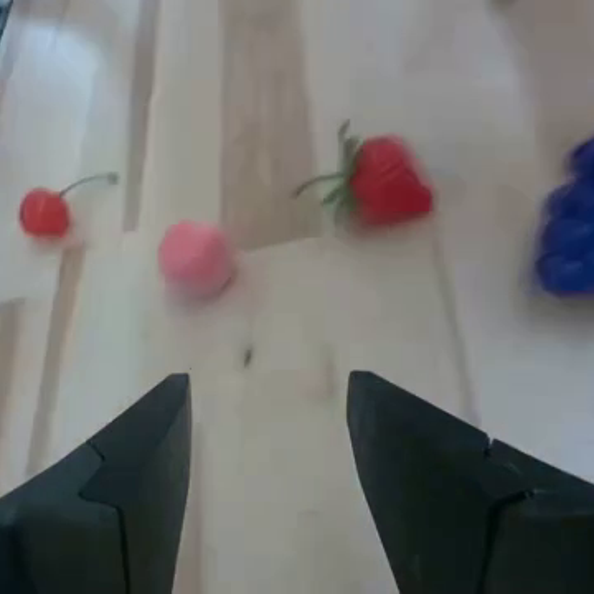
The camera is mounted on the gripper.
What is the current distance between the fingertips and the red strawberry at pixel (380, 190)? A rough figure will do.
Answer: 12 cm.
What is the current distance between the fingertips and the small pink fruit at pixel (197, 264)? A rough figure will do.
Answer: 11 cm.
